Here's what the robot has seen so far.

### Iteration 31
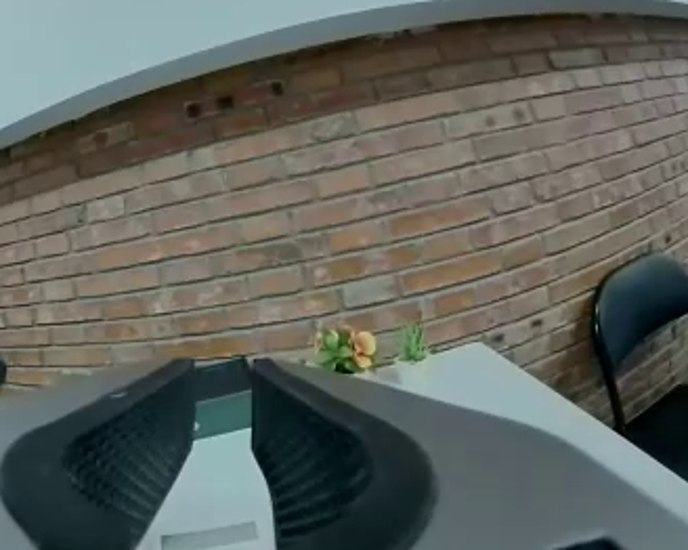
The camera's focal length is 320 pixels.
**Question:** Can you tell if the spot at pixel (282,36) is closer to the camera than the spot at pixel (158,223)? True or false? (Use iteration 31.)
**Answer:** True

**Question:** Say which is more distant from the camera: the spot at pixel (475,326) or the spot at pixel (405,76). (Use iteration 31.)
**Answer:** The spot at pixel (475,326) is deeper.


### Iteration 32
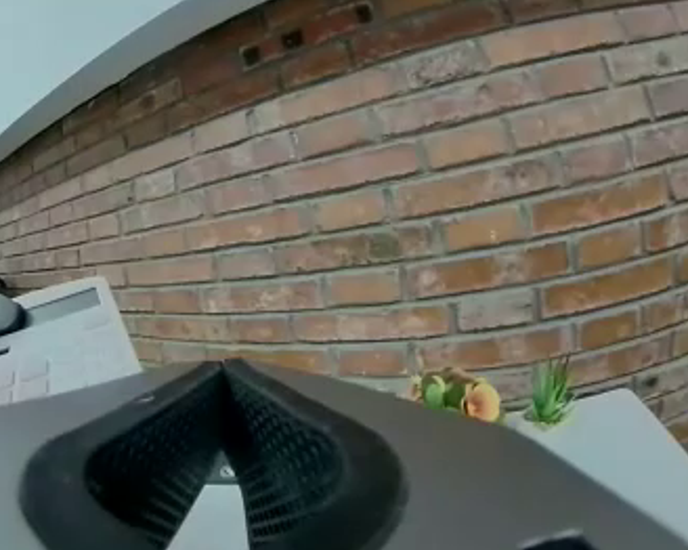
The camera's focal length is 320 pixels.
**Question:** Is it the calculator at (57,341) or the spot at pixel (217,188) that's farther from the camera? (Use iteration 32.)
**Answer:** Looks like the spot at pixel (217,188).

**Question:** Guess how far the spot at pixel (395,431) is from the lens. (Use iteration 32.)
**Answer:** Approximately 81mm.

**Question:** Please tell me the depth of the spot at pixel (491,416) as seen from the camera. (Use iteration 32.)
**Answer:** About 346mm.

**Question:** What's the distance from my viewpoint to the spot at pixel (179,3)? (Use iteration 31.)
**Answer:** It's about 406mm away.

